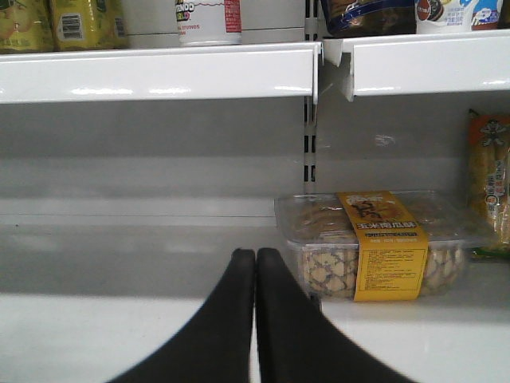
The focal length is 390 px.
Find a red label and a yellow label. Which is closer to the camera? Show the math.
Red label: pixel (234, 21), depth ≈ 31.8 cm
Yellow label: pixel (394, 243), depth ≈ 42.4 cm
Comparison: 31.8 < 42.4
Closer to the camera: red label
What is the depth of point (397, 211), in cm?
48.2
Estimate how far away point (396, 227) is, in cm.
44.7
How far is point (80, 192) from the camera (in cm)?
70.3
